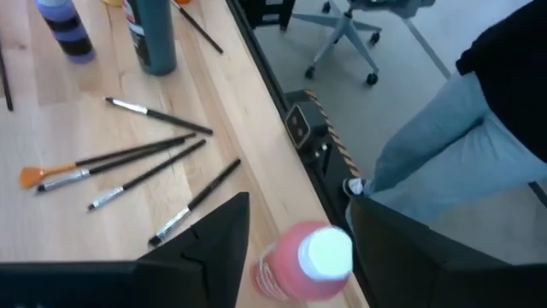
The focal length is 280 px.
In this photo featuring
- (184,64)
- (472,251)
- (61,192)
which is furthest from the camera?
(184,64)

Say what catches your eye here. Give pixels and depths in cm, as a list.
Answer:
- pink paint bottle [295, 269]: 16.5 cm
- black rail [275, 92]: 40.3 cm
- white cap [329, 253]: 15.1 cm

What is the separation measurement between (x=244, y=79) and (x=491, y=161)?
580mm

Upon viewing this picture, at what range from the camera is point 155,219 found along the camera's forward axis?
290 mm

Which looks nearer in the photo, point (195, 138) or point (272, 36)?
point (195, 138)

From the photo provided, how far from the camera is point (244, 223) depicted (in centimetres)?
9.2

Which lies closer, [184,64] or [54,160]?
[54,160]

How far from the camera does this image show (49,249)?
258mm

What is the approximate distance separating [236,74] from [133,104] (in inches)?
5.68

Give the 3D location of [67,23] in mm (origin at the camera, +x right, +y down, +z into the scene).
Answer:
(-234, -149, 306)

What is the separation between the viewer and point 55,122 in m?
0.311

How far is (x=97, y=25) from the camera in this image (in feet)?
1.259

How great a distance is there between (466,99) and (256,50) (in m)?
0.527

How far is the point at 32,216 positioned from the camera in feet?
0.872

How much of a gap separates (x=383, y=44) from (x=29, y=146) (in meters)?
2.047

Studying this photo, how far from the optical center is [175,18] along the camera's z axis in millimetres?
423

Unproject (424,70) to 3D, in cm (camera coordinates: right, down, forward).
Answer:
(101.9, -59.0, 188.5)

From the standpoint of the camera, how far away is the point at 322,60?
169.6cm
